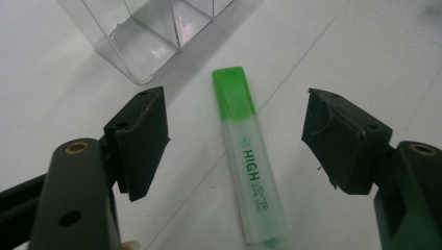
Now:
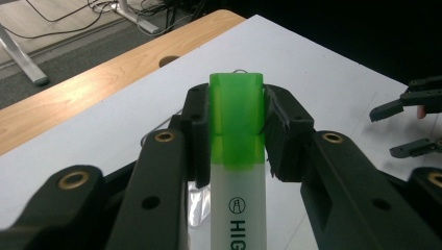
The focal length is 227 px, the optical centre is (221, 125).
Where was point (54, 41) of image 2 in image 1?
out of view
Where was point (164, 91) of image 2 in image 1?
out of view
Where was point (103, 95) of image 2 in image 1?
out of view
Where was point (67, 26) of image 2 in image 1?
out of view
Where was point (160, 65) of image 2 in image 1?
out of view
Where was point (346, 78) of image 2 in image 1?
out of view
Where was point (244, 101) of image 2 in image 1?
moved
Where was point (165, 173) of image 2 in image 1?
on the gripper
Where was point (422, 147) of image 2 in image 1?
out of view
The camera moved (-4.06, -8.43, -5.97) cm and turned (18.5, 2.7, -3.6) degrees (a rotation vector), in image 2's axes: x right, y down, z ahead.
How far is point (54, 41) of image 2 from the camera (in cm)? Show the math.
In image 1: out of view, so can't triangulate
Depth ≈ 136.4 cm
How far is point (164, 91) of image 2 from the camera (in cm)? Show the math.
In image 1: out of view, so can't triangulate
Depth ≈ 34.6 cm
